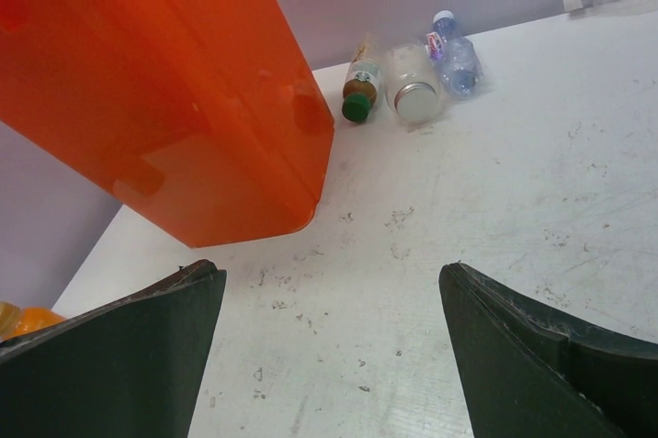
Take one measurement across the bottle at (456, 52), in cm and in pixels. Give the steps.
Physical span ≈ 6.1 cm
Opposite edges: (434, 64), (472, 45)
Span in the image = √((472 - 434)² + (64 - 45)²) = 42 px
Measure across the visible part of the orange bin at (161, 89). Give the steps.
Physical span ≈ 39.2 cm
Opposite edges: (6, 123), (333, 123)
Span in the image = 333 - 6 = 327 px
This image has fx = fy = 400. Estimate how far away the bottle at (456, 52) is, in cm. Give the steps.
Depth = focal length × physical span / span in the image = 400 × 6.1 / 42 = 58.1 cm
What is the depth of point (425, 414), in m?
0.328
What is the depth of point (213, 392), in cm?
43.0
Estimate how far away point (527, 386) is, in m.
0.084
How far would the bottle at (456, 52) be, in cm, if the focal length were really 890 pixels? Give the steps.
Depth = focal length × physical span / span in the image = 890 × 6.1 / 42 = 129.3 cm
